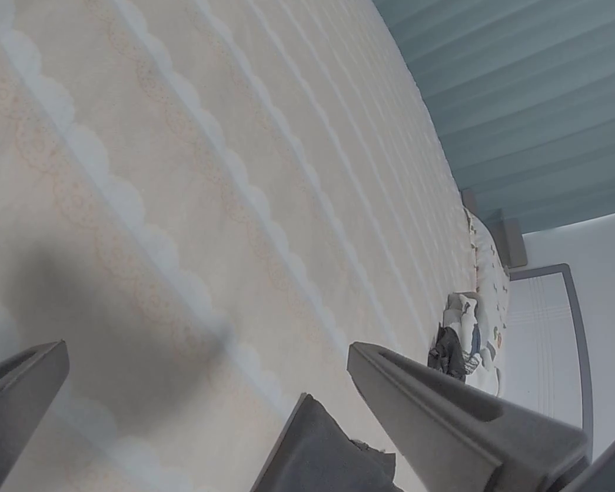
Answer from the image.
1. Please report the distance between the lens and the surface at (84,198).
~4.0in
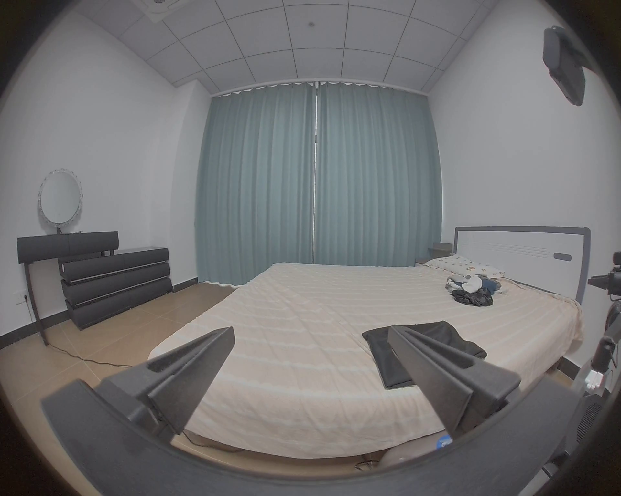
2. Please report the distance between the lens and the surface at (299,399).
~10.3in
